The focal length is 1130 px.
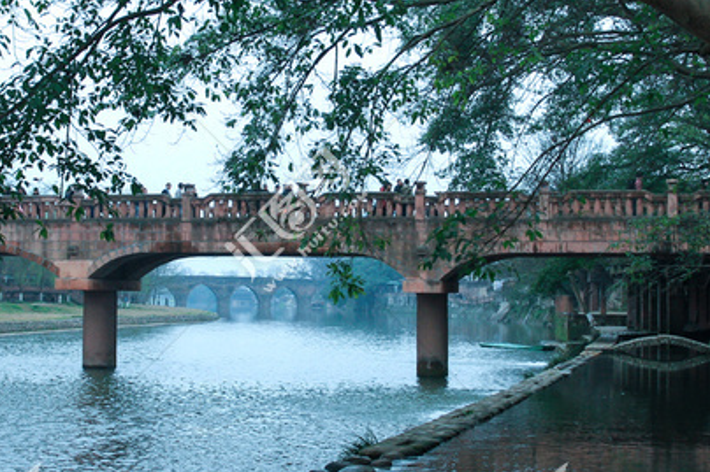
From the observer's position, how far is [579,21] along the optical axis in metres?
15.0

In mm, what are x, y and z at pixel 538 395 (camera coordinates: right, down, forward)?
(3697, 3229, 23201)

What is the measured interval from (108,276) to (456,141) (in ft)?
69.3

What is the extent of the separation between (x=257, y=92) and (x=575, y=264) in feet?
96.8

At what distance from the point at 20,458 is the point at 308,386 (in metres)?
14.1

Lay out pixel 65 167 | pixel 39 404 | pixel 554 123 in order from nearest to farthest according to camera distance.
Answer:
1. pixel 65 167
2. pixel 554 123
3. pixel 39 404

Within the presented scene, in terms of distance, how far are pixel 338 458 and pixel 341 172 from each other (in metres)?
5.95

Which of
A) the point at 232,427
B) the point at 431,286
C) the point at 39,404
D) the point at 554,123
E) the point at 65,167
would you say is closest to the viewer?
the point at 65,167

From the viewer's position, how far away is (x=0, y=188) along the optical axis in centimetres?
928

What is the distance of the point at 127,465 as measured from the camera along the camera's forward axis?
15583 mm

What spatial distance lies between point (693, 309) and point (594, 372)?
52.0ft

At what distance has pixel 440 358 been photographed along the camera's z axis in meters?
31.8

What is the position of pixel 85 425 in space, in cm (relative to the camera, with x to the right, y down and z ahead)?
(-497, 349, 2069)

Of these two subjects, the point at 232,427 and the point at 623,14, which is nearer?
the point at 623,14

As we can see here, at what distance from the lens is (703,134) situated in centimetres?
2486

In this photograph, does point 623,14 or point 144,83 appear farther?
point 623,14

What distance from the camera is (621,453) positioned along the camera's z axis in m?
14.1

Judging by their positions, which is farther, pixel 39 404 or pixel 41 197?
pixel 41 197

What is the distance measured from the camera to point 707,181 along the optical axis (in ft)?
84.4

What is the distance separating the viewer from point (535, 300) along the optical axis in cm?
5708

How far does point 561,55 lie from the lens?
1290 cm

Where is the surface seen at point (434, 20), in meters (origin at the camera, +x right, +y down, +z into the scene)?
(1.00, -2.71, 14.24)

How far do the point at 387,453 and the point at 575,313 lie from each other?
38.6 m
